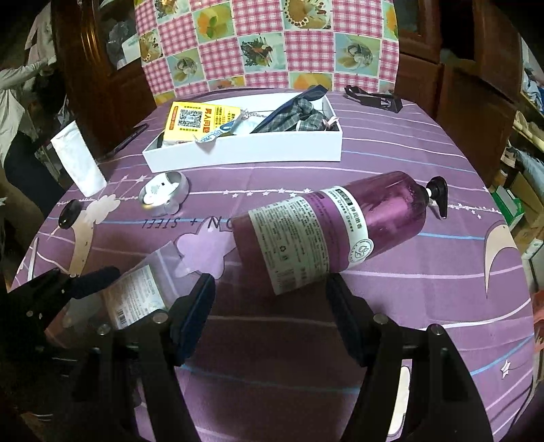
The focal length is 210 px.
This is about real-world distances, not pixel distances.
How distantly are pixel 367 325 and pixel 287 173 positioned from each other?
0.186m

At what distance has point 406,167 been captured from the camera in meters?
0.218

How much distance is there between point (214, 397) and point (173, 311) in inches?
2.88

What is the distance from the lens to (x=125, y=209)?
227 mm

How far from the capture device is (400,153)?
0.240 meters

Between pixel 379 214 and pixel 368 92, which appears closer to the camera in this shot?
pixel 379 214

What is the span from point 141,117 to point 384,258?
887 millimetres

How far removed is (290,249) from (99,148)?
1.148m

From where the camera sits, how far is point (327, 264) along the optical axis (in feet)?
0.364

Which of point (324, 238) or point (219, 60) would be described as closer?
point (324, 238)

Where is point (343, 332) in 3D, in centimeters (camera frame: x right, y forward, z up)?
(3.3, 8.0, -4.8)

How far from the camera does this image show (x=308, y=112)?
214mm

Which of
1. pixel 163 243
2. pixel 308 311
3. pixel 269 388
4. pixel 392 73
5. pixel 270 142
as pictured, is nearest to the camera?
pixel 269 388

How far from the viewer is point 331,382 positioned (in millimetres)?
95

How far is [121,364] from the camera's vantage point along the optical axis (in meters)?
0.052

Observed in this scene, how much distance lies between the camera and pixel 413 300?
119 millimetres

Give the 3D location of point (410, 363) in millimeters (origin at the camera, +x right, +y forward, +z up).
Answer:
(93, 91, -92)

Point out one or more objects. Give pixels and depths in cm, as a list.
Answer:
- black clip [374,99]: 35.7 cm
- purple pump bottle [333,227]: 10.9 cm
